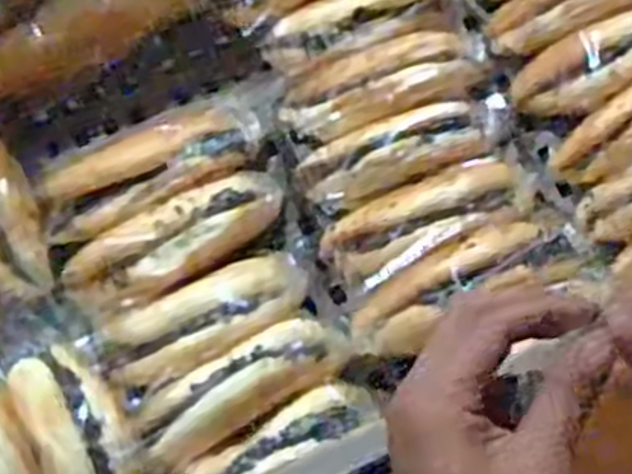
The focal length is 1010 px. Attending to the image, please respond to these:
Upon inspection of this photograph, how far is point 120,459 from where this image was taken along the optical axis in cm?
58.9

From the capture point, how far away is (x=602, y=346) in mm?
364

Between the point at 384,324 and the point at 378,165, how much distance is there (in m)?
0.101

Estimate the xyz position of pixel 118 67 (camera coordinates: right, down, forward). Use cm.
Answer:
(-13.5, -12.0, 74.5)

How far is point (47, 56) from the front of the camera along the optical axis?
722mm

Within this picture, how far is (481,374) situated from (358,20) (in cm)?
35.3

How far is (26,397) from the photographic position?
0.615m

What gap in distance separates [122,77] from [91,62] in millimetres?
23

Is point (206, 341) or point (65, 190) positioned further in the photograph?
point (65, 190)

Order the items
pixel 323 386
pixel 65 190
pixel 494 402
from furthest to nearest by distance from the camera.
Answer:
pixel 65 190 > pixel 323 386 > pixel 494 402

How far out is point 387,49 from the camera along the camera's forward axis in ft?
2.113

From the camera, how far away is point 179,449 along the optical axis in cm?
59.2

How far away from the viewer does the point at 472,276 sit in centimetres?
57.8

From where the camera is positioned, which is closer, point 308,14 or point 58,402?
point 58,402

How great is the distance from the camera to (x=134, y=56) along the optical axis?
2.456 feet

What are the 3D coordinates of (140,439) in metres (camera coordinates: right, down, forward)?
(-0.095, 0.112, 0.593)

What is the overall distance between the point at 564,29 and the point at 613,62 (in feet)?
0.153

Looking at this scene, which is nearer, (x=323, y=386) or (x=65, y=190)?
(x=323, y=386)

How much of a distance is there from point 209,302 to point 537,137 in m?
0.244

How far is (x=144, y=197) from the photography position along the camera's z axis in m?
0.653

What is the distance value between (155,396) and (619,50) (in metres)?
0.352

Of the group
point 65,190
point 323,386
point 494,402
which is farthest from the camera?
point 65,190

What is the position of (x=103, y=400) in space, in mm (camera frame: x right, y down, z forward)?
(-114, 90, 594)
